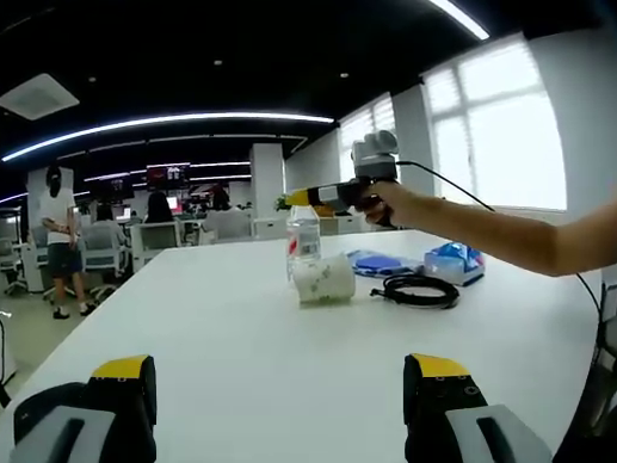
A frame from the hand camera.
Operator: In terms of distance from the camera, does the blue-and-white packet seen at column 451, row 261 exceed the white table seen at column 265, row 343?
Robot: yes
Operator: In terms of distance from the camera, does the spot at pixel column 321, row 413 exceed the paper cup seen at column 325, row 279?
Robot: no
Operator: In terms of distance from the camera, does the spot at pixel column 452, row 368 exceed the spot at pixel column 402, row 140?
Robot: no
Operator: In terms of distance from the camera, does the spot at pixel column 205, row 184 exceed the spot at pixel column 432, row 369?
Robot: yes
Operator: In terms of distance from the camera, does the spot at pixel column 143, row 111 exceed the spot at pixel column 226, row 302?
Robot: yes
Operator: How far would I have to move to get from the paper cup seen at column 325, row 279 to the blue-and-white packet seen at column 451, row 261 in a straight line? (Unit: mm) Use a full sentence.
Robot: The paper cup seen at column 325, row 279 and the blue-and-white packet seen at column 451, row 261 are 273 mm apart.
